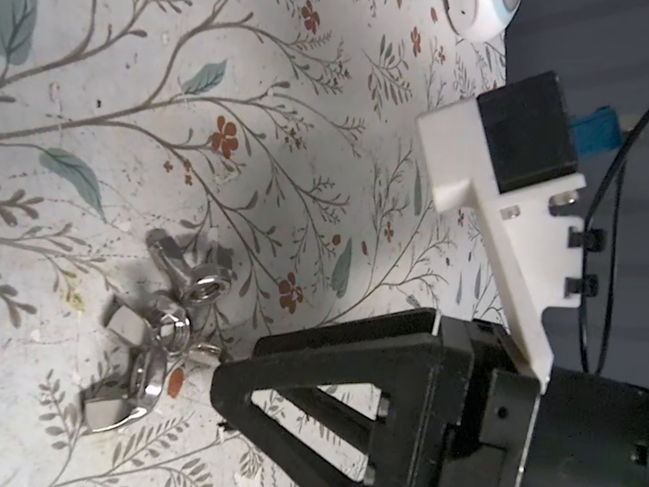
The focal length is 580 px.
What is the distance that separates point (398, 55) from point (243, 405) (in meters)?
0.253

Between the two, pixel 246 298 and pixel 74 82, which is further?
pixel 246 298

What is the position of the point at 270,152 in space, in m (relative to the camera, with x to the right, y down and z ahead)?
(-0.026, -0.037, 0.267)

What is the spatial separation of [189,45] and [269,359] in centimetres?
11.5

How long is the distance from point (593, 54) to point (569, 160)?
0.473 meters

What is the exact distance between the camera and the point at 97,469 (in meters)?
0.182

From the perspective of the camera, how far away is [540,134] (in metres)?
0.174

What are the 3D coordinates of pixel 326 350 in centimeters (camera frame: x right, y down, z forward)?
(0.0, 3.3, 19.0)

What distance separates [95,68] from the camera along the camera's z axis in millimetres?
190

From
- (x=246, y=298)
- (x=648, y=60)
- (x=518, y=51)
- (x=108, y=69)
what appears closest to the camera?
(x=108, y=69)

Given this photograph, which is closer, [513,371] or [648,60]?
[513,371]

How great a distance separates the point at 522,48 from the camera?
0.618 metres

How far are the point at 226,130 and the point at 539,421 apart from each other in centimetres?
15.5

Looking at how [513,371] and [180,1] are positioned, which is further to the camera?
[180,1]

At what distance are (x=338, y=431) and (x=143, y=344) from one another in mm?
99

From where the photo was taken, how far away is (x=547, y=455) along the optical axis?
185 millimetres

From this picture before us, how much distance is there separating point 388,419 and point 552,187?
7.9cm

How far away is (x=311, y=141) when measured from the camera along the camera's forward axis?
0.295 meters

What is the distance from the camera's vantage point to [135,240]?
0.200m

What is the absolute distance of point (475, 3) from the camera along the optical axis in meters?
0.433

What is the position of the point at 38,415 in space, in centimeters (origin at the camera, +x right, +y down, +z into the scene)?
(-8.6, 4.8, 16.6)

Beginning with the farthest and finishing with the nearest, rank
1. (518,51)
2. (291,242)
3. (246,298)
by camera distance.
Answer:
(518,51), (291,242), (246,298)

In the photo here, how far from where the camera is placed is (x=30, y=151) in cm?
16.8
